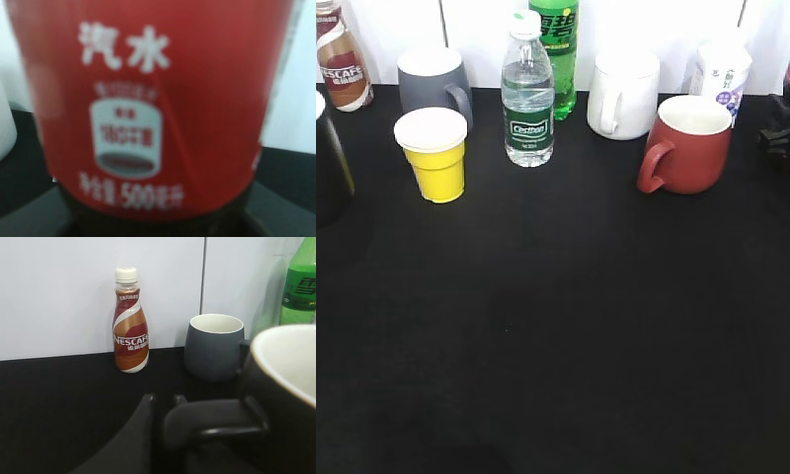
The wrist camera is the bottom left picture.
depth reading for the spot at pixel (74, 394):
35 cm.
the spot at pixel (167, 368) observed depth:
41 cm.
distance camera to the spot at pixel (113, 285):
41 cm.
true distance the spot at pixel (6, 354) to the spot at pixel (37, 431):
22 cm.
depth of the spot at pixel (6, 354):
44 cm.
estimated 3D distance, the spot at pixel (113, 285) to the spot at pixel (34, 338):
17 cm.
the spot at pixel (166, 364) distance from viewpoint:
42 cm.
